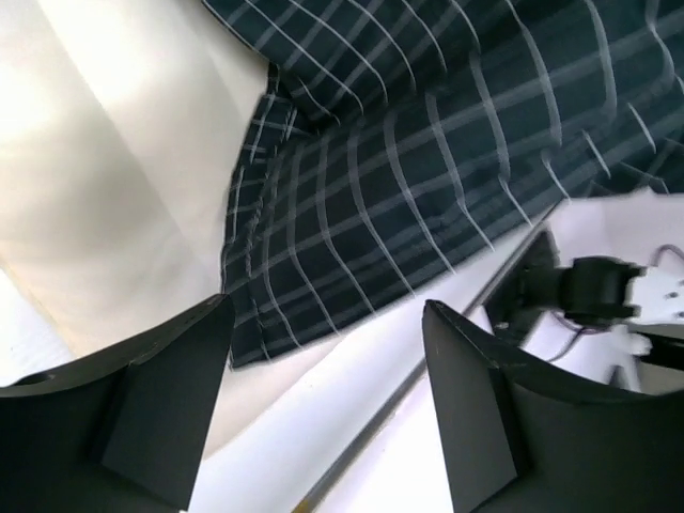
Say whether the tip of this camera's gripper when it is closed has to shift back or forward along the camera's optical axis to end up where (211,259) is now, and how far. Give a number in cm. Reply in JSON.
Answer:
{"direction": "forward", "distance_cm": 9.4}

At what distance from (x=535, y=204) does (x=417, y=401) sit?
37.0 cm

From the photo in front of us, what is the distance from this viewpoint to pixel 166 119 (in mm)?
219

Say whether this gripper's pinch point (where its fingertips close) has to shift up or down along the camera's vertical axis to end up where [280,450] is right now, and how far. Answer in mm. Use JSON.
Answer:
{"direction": "down", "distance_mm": 151}

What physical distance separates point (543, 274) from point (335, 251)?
47.8 cm

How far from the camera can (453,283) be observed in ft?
1.68

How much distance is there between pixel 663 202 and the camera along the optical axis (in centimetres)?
68.9

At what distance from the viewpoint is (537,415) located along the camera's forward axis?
6.1cm

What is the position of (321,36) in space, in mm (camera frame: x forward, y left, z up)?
(200, 10, 107)

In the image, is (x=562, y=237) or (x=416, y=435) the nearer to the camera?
(x=416, y=435)

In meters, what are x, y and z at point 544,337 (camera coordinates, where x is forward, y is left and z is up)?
(0.661, -0.321, -0.122)

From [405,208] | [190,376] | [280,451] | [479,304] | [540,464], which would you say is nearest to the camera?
[540,464]

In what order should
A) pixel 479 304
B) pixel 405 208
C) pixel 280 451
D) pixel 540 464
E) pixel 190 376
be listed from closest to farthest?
pixel 540 464, pixel 190 376, pixel 405 208, pixel 280 451, pixel 479 304

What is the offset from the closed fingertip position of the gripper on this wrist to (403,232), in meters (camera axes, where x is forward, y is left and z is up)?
(0.013, -0.030, 0.027)

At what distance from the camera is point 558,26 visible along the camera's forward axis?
13.6 cm

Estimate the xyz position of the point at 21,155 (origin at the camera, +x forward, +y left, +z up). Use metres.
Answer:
(0.186, 0.143, 0.047)

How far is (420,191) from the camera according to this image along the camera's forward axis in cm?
15.6

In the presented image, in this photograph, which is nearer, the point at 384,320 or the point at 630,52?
the point at 630,52

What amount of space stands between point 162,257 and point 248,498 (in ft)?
0.79

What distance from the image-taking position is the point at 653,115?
0.14 meters

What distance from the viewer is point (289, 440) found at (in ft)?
1.23

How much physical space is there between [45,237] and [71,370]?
14.6 cm

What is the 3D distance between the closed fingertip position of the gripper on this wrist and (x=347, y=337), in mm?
269

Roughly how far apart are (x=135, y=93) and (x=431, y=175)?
0.15 meters

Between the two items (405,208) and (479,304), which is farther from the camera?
(479,304)

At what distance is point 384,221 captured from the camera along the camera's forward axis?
6.42 inches

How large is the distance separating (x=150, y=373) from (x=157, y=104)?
0.17m
